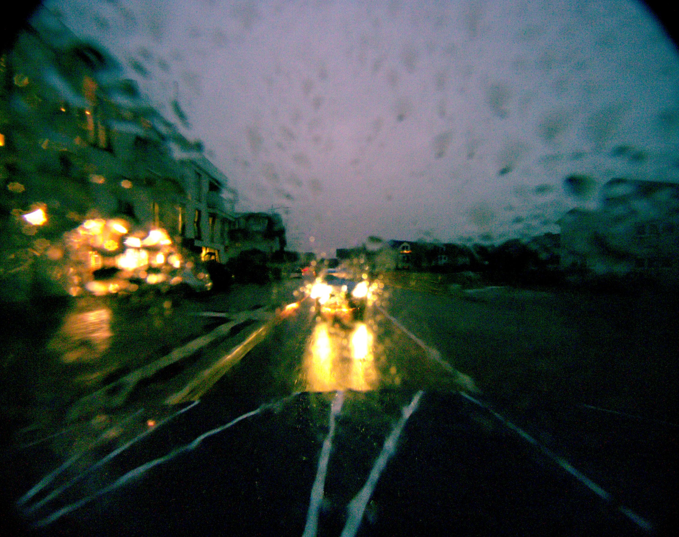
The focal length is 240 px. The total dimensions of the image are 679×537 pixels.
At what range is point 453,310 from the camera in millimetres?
9070

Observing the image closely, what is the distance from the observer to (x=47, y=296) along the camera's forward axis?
8.76 meters

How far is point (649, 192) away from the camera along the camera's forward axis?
1978cm

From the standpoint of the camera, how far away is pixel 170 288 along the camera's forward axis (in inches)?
386

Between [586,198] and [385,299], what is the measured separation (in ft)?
85.9

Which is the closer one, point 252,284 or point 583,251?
point 252,284

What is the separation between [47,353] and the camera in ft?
13.6

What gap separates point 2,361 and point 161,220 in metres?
13.9

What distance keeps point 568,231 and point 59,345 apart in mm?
37202

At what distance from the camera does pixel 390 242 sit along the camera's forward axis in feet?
226

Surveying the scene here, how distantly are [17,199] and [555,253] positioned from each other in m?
49.1

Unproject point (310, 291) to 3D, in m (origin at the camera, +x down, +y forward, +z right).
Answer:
(1.46, 17.45, -2.21)

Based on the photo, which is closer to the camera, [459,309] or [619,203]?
[459,309]

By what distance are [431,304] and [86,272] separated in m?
14.9

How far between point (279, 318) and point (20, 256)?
9.11 m

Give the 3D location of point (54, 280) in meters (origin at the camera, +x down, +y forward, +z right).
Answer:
(0.34, 9.01, -10.81)

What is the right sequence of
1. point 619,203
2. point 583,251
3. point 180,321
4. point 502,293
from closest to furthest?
point 180,321 → point 502,293 → point 619,203 → point 583,251

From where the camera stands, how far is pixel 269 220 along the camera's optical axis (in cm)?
3964

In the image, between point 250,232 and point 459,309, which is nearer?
point 459,309

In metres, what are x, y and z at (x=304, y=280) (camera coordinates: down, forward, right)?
(1.23, 30.75, -4.71)

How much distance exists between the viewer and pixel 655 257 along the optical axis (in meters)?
18.1

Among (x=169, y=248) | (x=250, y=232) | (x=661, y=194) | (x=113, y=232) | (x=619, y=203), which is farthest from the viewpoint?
(x=250, y=232)

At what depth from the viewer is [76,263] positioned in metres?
9.86
